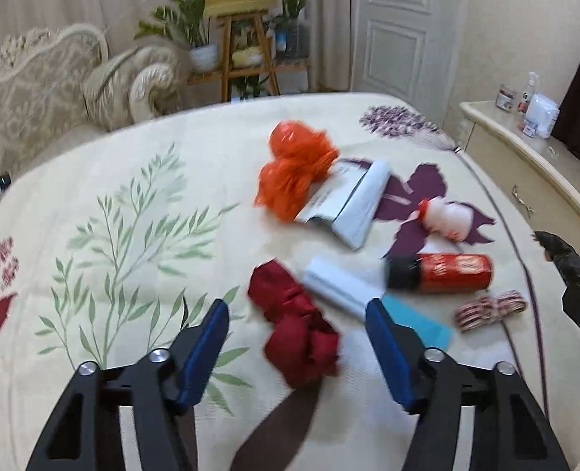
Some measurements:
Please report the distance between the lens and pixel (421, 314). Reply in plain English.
Measured from the camera, pixel (421, 314) is 13.5cm away.

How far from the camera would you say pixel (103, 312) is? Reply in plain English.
From the lens, pixel (103, 312) is about 14.1cm away.

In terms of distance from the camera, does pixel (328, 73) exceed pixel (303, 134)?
yes

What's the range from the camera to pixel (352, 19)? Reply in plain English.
The picture puts pixel (352, 19) at a depth of 141.5cm.

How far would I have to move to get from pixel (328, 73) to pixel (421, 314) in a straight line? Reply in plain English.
Straight-line distance, pixel (328, 73) to pixel (421, 314): 210.7cm.

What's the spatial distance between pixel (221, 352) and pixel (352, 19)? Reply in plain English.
The distance separating pixel (221, 352) and pixel (352, 19) is roughly 215.6cm.

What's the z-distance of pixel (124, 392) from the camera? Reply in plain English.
The scene depth at pixel (124, 392) is 5.8cm.

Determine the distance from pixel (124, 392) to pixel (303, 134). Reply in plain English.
The vector from pixel (124, 392) to pixel (303, 134) has a length of 18.8cm.

